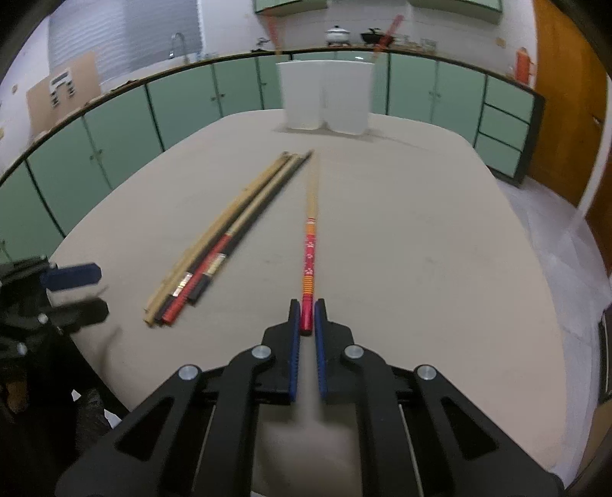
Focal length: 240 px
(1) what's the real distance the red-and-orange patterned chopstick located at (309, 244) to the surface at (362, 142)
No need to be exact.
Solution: I'd say 23 cm.
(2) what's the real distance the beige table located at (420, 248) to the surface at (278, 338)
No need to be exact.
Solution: I'd say 12 cm.
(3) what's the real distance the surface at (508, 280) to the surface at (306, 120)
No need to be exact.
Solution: I'd say 37 cm.
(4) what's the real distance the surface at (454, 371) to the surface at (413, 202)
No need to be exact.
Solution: I'd say 15 cm.
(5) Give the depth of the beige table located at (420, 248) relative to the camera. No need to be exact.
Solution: It's about 16 cm away.
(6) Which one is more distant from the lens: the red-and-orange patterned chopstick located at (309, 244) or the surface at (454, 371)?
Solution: Probably the red-and-orange patterned chopstick located at (309, 244).
